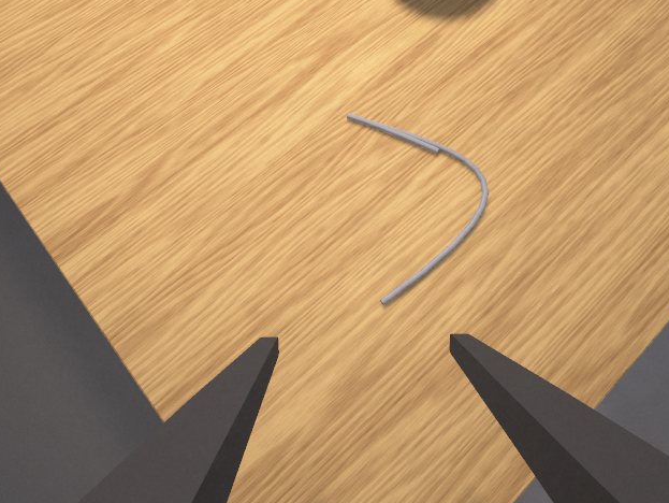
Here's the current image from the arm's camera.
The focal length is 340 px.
How far into the scene is the spot at pixel (x=491, y=446), counting from the camera?
Depth: 20.9 centimeters.
does the spot at pixel (x=107, y=66) sit closer to the lens than the spot at pixel (x=157, y=353) does
(yes/no)
No
Is the spot at pixel (x=359, y=447) in front of the spot at pixel (x=667, y=424), as seen from the camera? (yes/no)
Yes
Tell me the distance from the viewpoint to the spot at pixel (x=643, y=224).
24.5 centimeters or so.
Could you work out the distance between the spot at pixel (x=107, y=66) and the spot at pixel (x=643, y=224)?
That's roughly 45.4 centimeters.
Judge whether the spot at pixel (x=29, y=471) lies more than 200 centimeters away from the camera. (yes/no)
No
